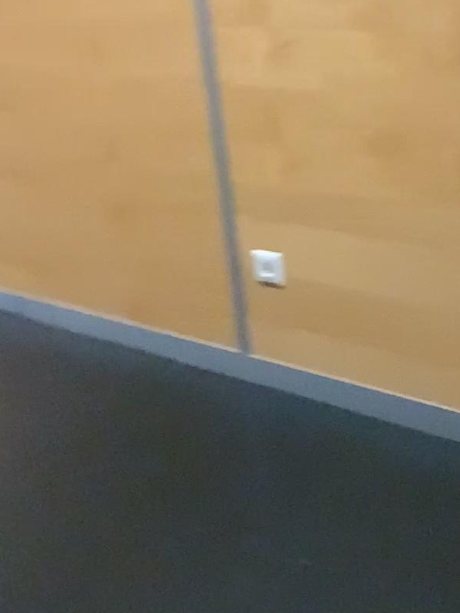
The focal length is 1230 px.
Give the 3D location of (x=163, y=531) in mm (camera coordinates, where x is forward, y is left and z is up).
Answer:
(2688, 137, -473)

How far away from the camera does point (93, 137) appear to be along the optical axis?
338 cm

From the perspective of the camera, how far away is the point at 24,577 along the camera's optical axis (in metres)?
2.59

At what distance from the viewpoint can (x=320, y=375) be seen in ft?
10.2

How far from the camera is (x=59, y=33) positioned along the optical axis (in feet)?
10.9

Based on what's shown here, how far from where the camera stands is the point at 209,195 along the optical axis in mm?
3148

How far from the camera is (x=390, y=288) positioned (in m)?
2.86

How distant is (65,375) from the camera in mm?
3477

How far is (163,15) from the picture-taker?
3024 mm

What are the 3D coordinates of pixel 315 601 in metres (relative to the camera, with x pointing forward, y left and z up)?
(2.39, -0.16, -0.55)

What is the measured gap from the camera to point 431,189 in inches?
105
